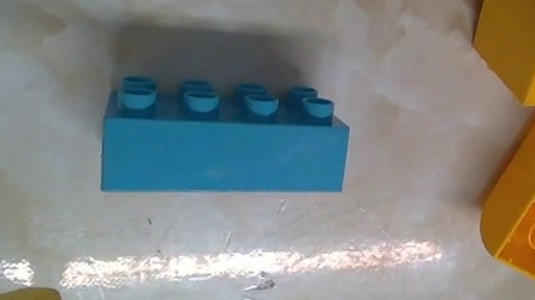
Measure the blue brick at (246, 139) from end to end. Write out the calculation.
True span ≈ 6.2 cm
Edges: (104, 132), (347, 145)
Span in the image = sqrt((347 - 104)^2 + (145 - 132)^2) = 243 px
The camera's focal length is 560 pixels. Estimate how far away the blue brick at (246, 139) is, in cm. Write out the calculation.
Distance = focal length * true span / span in the image = 560 * 6.2 / 243 = 14.3 cm
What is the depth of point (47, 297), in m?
0.088
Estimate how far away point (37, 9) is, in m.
0.151
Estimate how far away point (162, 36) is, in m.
0.162
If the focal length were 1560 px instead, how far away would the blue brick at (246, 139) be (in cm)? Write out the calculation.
Distance = focal length * true span / span in the image = 1560 * 6.2 / 243 = 39.8 cm
